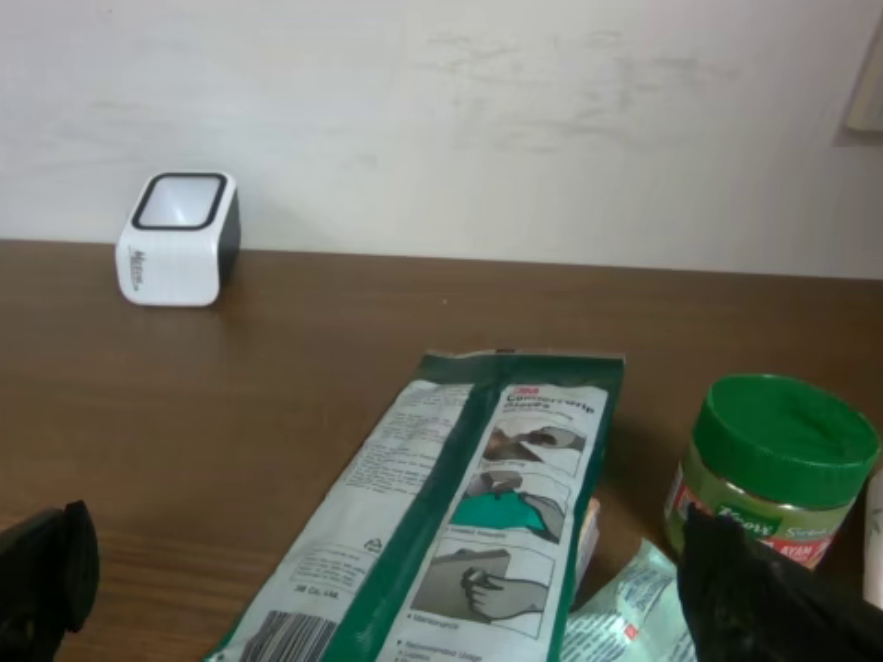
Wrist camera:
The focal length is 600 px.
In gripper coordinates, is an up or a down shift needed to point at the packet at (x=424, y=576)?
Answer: Down
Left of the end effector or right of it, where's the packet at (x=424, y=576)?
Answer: Right
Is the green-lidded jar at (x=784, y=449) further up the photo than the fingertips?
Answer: Yes
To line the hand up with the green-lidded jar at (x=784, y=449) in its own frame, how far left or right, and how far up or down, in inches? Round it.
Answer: Right: 7 in / down: 3 in
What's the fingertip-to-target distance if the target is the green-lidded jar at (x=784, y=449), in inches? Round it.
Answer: 9 in
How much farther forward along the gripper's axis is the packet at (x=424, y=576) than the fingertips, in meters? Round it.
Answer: 0.11 m
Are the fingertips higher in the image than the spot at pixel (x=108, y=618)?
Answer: Yes
